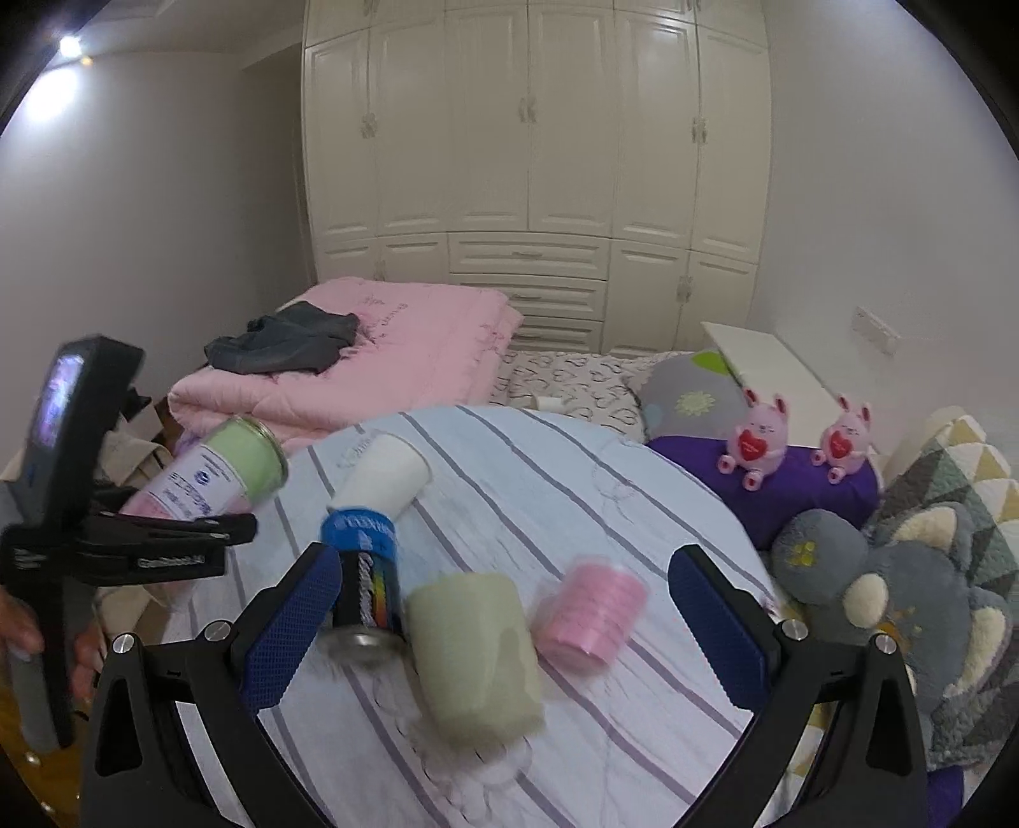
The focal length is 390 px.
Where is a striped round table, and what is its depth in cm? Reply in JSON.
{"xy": [573, 484], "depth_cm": 38.7}
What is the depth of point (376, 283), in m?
1.466
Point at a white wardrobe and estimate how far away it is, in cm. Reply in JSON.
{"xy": [528, 146], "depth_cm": 141.8}
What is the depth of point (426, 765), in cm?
18.0
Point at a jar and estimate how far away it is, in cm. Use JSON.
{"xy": [216, 474], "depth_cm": 18.4}
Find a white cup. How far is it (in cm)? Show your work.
Location: (385, 478)
Opposite edges: (354, 465), (409, 504)
Span in the image = √((409 - 354)² + (504 - 465)²) = 67 px
Physical span ≈ 5.9 cm
Distance from the camera = focal length · physical span / span in the image = 390 · 5.9 / 67 = 34.3 cm
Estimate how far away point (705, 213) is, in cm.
145.1
